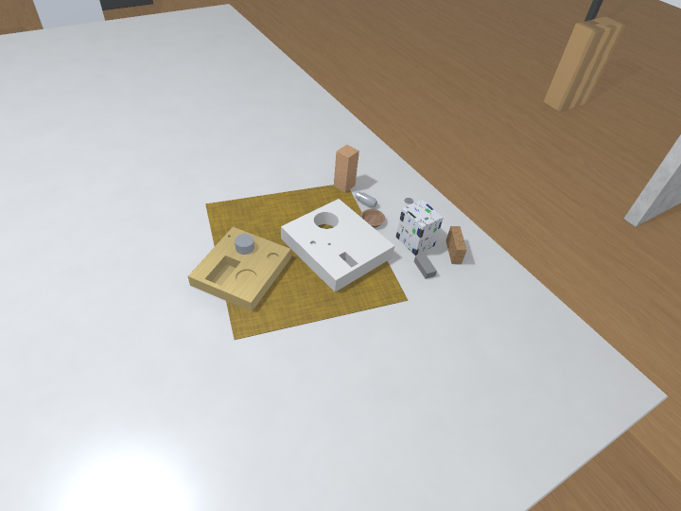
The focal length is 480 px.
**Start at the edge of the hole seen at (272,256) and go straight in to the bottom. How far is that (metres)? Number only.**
0.005

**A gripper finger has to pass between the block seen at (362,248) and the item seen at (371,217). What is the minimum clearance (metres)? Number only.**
0.013

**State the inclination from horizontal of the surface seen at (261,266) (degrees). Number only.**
0

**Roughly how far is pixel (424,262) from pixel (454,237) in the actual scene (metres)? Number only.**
0.080

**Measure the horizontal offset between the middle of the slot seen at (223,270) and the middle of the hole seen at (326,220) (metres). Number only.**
0.223

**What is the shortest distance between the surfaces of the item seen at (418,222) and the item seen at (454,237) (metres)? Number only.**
0.026

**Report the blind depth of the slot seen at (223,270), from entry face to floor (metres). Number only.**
0.023

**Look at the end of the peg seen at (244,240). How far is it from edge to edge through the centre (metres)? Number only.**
0.034

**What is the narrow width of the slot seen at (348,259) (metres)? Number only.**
0.016

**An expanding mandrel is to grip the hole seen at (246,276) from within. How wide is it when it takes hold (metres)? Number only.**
0.036

